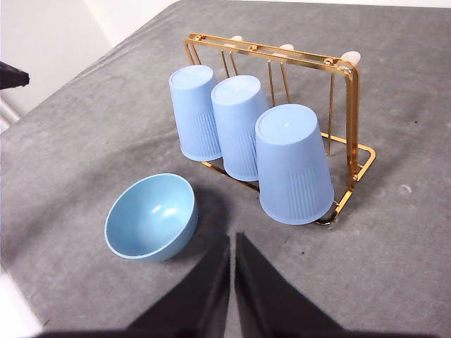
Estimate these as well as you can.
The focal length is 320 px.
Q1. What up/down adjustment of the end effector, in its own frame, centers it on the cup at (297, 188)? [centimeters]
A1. down 5.4

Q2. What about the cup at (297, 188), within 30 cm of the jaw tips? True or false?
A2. True

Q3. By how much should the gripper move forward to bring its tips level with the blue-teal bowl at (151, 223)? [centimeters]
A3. 27.5

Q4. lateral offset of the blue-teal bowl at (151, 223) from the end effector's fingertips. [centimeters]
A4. left 11.0

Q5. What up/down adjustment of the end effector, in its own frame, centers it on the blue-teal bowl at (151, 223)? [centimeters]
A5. down 15.7

